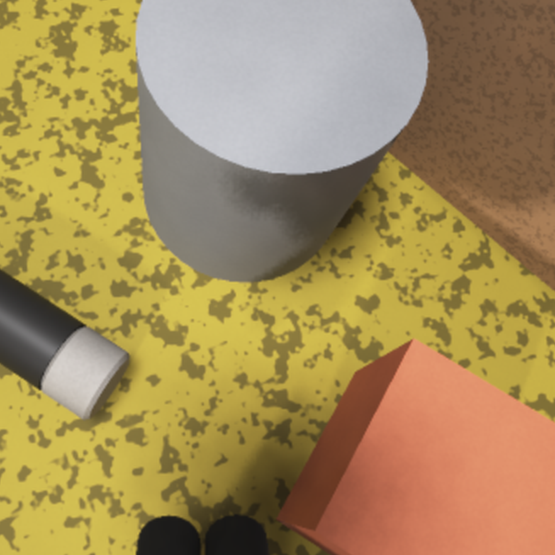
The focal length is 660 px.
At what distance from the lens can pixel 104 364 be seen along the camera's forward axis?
0.149 metres

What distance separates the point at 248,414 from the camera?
169 millimetres

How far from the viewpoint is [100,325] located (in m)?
0.169

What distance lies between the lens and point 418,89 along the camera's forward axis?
4.99 inches

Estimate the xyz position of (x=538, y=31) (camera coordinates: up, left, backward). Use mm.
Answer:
(49, -51, -136)

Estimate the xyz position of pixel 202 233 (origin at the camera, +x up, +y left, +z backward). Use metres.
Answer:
(0.010, 0.017, -0.152)

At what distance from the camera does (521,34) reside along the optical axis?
0.456ft

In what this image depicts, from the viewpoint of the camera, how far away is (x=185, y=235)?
0.158 m

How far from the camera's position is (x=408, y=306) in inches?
7.30

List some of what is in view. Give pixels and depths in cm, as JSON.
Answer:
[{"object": "block", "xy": [445, 494], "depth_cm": 12.9}, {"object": "cylinder", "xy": [269, 94], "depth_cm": 12.1}]

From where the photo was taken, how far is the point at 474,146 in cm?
17.2
